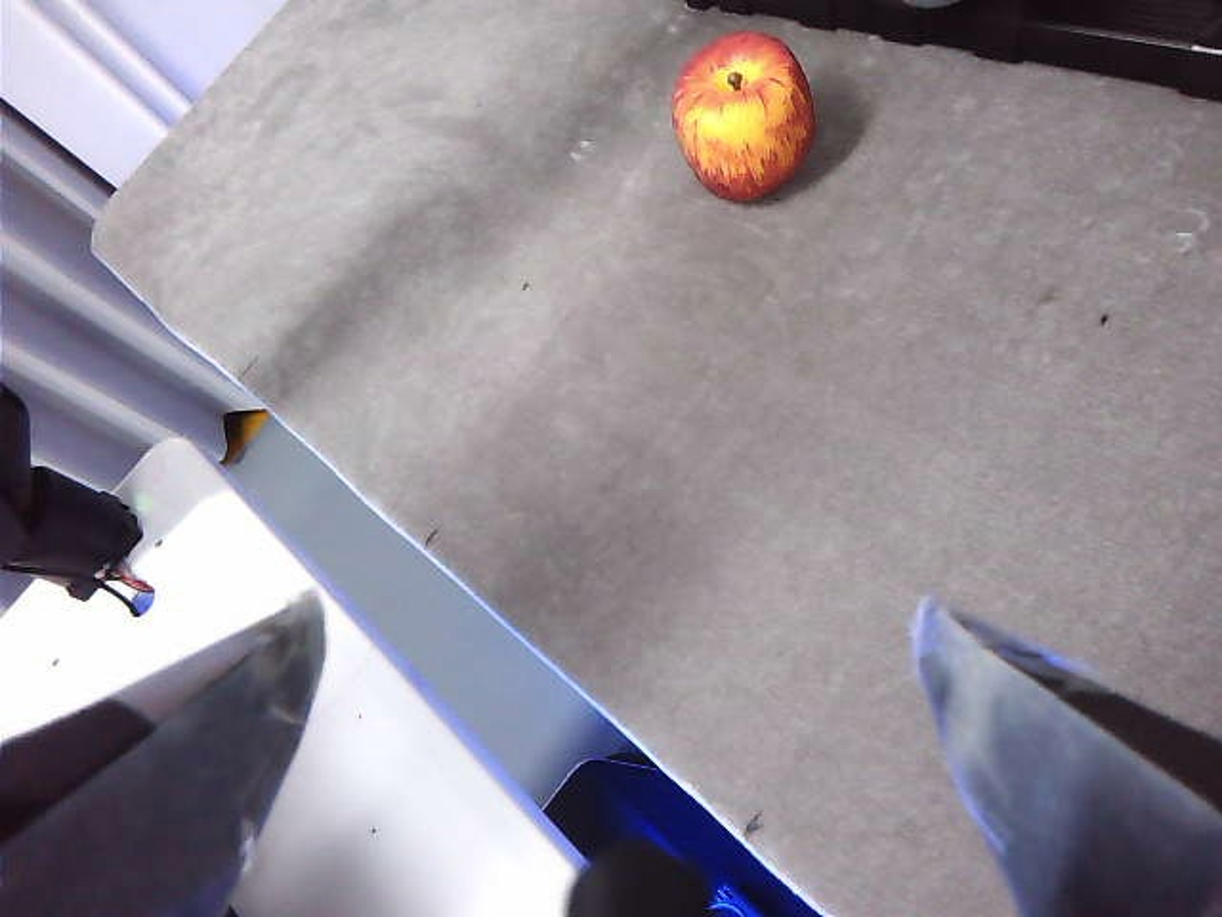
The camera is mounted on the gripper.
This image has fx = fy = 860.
Q: Distance of the apple from the lens? Reply in plain English.
A: Approximately 40.7 cm.
Q: I'm about to grab the apple. How wide is it? Reply in plain English.
A: Around 6.7 cm, I'd say.
